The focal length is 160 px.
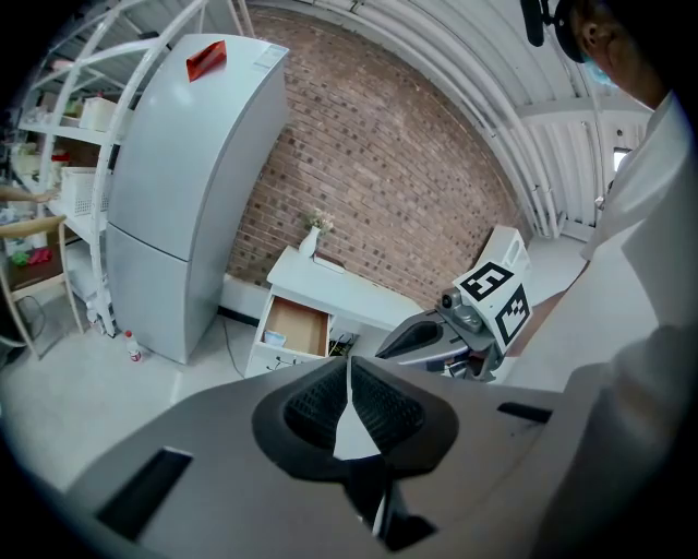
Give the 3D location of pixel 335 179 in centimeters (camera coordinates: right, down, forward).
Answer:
(-11.4, -75.0, 117.9)

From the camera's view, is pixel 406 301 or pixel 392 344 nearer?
pixel 392 344

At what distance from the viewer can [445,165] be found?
4.230 ft

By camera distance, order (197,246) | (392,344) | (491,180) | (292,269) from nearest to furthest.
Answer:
1. (392,344)
2. (197,246)
3. (292,269)
4. (491,180)

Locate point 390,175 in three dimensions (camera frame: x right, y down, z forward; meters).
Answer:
(0.348, -0.850, 1.249)

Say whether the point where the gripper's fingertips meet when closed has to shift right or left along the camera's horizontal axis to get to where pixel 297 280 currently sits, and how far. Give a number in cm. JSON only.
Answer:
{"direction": "left", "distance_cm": 27.3}

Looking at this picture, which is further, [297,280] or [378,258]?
[378,258]

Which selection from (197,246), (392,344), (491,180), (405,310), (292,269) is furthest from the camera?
(491,180)

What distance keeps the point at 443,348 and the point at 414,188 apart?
5.030 ft

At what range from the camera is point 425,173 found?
4.231 ft

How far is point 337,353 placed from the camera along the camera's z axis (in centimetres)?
159.6

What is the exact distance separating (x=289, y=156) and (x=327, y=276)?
954mm

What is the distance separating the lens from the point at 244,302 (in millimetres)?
1321

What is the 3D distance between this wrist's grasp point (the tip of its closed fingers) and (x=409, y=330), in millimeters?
124

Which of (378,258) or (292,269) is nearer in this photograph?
(292,269)

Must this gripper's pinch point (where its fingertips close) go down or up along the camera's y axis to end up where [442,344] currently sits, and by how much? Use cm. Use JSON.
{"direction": "down", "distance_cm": 2.5}

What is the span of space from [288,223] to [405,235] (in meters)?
1.037

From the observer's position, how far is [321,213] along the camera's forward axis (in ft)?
3.782

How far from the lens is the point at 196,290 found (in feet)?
2.332

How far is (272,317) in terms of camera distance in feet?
2.678

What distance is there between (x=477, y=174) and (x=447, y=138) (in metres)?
0.539

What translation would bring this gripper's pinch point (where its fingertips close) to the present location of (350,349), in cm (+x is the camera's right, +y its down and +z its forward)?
(0.0, 74.7, 156.6)

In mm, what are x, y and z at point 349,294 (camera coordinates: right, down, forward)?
(-2, 116, 1007)

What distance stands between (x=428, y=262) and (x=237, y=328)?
78.02 inches

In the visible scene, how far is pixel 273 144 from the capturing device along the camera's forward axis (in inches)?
35.26

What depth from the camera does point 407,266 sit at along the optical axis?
5.296 ft

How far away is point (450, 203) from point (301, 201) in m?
1.441
